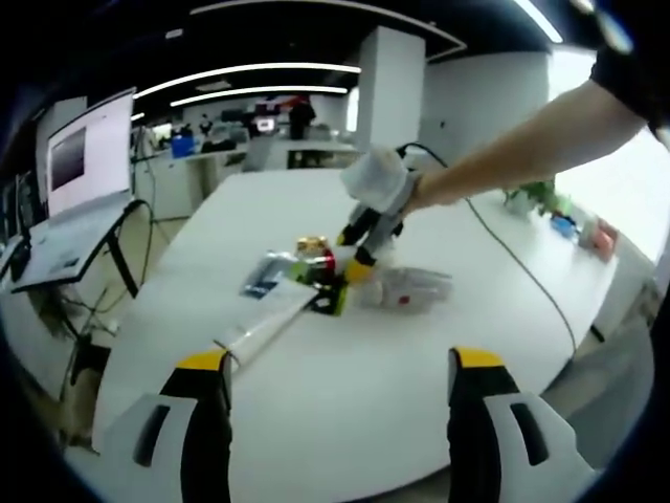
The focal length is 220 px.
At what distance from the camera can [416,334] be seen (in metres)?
0.27

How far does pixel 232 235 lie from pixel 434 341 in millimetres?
450

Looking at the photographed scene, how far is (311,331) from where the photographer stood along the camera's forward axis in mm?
267

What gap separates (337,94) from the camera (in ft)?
15.20

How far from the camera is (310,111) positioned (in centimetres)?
335.2

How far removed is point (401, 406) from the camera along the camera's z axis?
0.18 metres

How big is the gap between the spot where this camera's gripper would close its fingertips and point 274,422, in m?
0.13

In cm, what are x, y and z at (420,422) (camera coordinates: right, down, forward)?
(8.1, 17.3, 16.4)

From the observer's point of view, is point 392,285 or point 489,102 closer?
point 392,285

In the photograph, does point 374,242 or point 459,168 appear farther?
point 374,242

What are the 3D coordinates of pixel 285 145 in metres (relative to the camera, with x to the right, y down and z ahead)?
(-0.678, -1.310, 2.495)

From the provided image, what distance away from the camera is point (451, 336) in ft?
0.86

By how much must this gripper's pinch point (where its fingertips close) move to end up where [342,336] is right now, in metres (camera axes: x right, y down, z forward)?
(0.006, 0.057, 0.138)

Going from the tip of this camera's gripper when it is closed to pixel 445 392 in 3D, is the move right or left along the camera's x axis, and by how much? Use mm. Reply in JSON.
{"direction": "right", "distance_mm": 121}

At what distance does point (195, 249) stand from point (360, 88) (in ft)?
10.62

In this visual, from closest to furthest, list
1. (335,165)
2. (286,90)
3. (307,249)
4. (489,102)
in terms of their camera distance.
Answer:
(307,249)
(489,102)
(335,165)
(286,90)

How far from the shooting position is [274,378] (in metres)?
0.20

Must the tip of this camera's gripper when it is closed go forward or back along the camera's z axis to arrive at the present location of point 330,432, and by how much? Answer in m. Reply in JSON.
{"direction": "forward", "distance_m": 0.033}

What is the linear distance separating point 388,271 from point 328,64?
17.361 feet

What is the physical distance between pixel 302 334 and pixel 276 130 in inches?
209.10

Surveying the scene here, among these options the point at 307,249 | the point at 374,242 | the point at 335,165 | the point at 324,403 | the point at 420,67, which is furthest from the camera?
the point at 335,165

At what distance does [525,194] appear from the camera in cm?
72.7

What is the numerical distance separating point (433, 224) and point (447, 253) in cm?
15.4

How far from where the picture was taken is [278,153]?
2133 millimetres

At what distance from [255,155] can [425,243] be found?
6.341 feet

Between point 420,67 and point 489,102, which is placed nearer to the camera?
point 489,102

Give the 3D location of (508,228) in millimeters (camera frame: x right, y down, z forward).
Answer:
(612, -79, 638)
